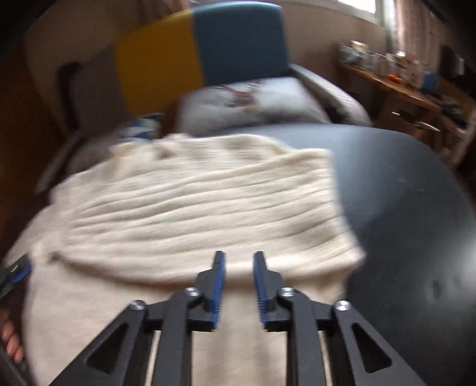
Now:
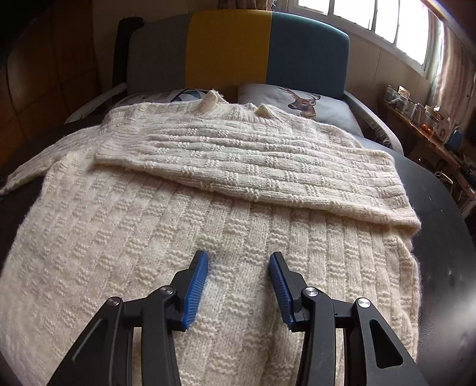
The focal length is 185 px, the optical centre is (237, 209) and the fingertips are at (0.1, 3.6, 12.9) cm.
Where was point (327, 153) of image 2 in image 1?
[228, 184]
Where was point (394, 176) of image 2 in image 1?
[320, 189]
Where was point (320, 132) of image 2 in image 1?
[228, 151]
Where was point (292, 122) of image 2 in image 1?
[195, 152]
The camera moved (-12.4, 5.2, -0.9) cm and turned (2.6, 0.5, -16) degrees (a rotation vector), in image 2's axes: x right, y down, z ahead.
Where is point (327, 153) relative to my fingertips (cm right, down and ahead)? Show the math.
In image 1: (228, 184)
Lens distortion: too large to triangulate
Depth by eye ≈ 20.1 cm
Right of the camera ≈ 11.2 cm
Down from the camera ≈ -7.0 cm
From the fingertips = (right, down, depth) − fingertips = (11.2, -7.0, 20.1) − (0.1, 3.6, 12.9) = (11.1, -10.6, 7.2) cm
Would the fingertips close on that exact spot? no
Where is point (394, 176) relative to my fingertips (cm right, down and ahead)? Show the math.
In image 1: (320, 189)
Lens distortion: too large to triangulate
Depth by eye ≈ 17.4 cm
Right of the camera ≈ 20.6 cm
Down from the camera ≈ -4.3 cm
From the fingertips = (right, down, depth) − fingertips = (20.6, -4.3, 17.4) − (0.1, 3.6, 12.9) = (20.5, -7.9, 4.5) cm
Would the fingertips close on that exact spot? no
